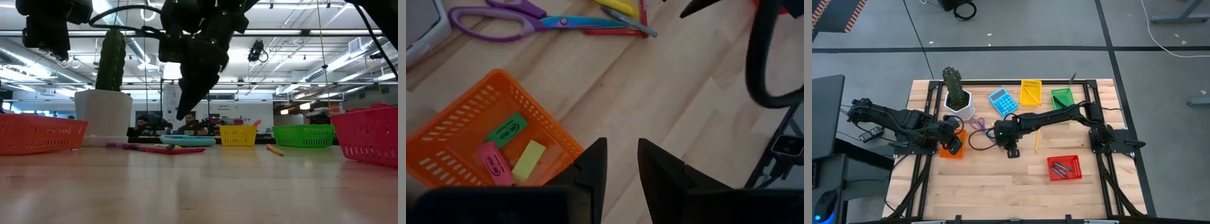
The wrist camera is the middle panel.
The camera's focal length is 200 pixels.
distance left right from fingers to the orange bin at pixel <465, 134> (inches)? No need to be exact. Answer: That's 7in to the left.
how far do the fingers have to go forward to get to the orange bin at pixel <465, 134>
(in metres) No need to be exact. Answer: 0.10m ahead.
